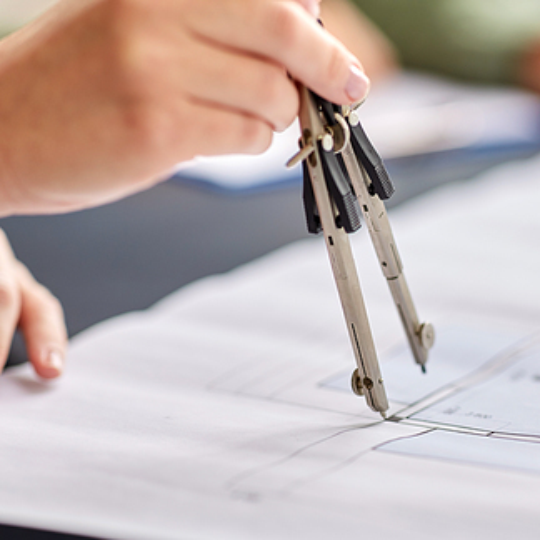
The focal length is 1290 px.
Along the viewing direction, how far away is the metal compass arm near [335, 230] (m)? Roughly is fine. ~0.45 metres
